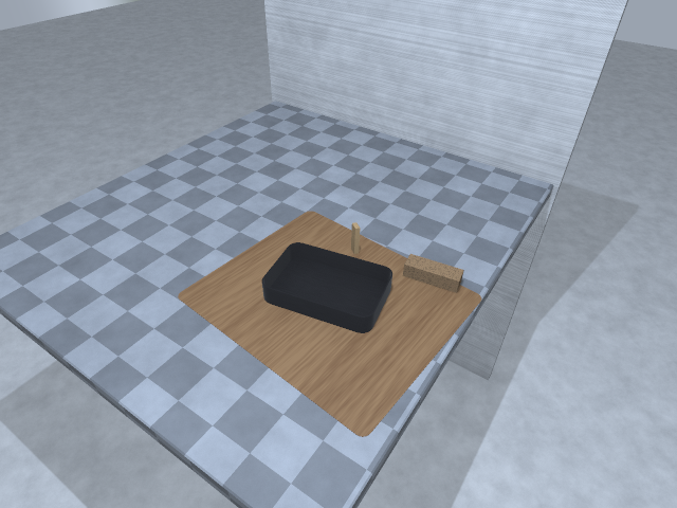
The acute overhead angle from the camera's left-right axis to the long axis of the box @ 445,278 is 26°.
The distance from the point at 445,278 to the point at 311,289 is 8 in.
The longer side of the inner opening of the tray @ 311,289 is 7 in.
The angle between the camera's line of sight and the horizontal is 40°.
